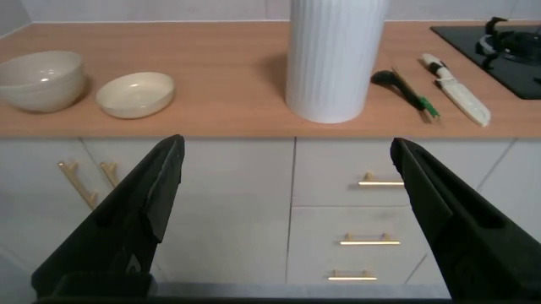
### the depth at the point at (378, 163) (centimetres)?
Maybe 53.7 centimetres.

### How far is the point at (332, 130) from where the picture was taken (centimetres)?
Its depth is about 46.1 centimetres.

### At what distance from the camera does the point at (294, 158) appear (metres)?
Close to 0.524 metres.

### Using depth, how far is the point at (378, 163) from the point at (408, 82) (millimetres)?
That's roughly 195 millimetres.

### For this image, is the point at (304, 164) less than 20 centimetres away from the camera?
Nope

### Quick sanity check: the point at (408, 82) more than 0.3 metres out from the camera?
Yep

